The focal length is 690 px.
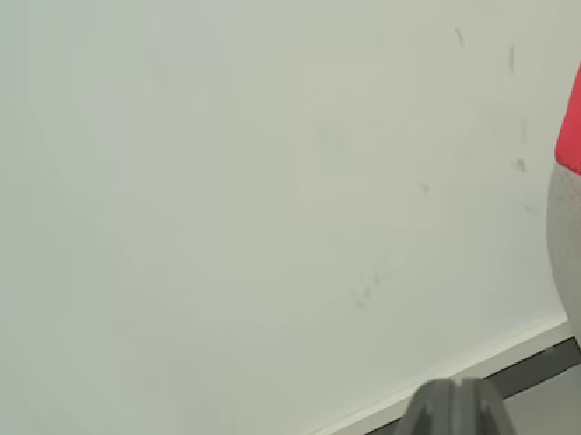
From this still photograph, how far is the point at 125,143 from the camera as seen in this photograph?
68.1 centimetres

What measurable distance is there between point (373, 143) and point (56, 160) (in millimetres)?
277

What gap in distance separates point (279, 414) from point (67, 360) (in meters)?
0.223

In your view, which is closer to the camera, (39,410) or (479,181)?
(479,181)

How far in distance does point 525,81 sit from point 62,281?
48.0 centimetres

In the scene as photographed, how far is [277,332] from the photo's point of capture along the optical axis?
0.740 metres

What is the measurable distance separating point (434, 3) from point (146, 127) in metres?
0.270

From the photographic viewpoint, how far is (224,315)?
737 millimetres

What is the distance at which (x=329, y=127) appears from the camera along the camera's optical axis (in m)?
0.653

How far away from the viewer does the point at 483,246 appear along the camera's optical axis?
678mm

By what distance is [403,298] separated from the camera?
0.710 m

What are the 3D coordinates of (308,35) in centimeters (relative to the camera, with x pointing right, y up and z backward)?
(1.9, 14.7, -62.6)

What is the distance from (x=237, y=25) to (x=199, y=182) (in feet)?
0.462

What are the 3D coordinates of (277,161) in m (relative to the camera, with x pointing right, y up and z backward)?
(-0.009, 0.049, -0.671)

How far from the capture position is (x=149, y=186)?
69.3cm

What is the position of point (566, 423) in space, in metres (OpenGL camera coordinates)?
(0.286, -0.212, -0.665)

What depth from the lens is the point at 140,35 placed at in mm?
644

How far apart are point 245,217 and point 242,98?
10.8cm

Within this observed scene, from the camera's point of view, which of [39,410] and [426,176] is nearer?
[426,176]

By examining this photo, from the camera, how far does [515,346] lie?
2.326ft

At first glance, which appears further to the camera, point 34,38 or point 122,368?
point 122,368
